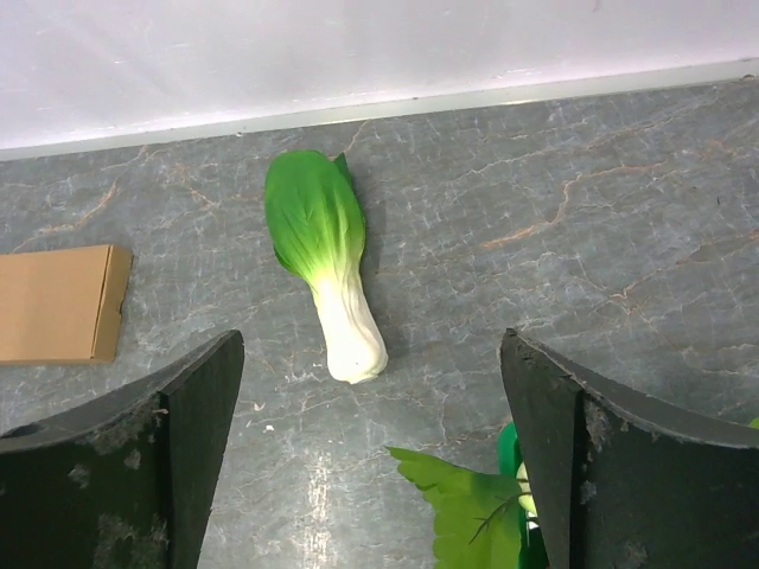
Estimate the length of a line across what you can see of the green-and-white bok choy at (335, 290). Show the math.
Real size ≈ 23.5 cm
Edges: (295, 151), (361, 381)
Size in pixels = √((361 - 295)² + (381 - 151)²) = 239 px
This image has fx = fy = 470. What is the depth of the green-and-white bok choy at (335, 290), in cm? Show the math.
Distance from the camera = focal length · real size / size in pixels = 470 · 23.5 / 239 = 46.2 cm
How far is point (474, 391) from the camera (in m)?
0.421
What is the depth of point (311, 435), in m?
0.444
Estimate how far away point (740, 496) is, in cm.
5.3
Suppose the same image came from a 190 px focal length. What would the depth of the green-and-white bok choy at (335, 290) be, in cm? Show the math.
Distance from the camera = focal length · real size / size in pixels = 190 · 23.5 / 239 = 18.7 cm
